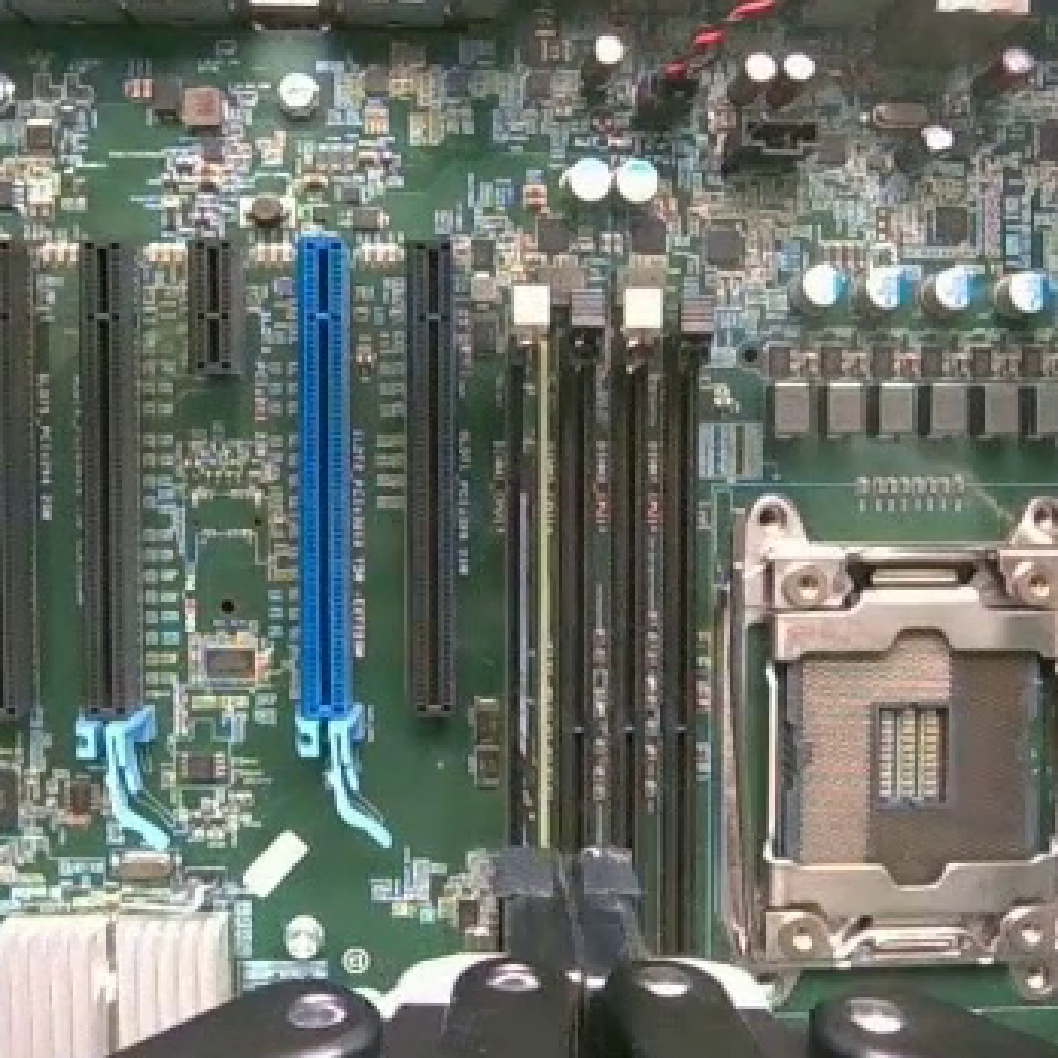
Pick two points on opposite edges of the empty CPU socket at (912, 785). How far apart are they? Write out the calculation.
Real size ≈ 8.3 cm
Opposite edges: (912, 545), (912, 962)
Size in pixels = 962 − 545 = 417 px
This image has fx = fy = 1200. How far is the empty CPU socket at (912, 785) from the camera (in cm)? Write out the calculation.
Distance from the camera = focal length × real size / size in pixels = 1200 × 8.3 / 417 = 23.9 cm
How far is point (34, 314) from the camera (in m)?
0.231
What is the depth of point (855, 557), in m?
0.236
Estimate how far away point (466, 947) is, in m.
0.238
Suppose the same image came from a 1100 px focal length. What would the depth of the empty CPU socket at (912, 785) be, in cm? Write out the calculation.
Distance from the camera = focal length × real size / size in pixels = 1100 × 8.3 / 417 = 21.9 cm
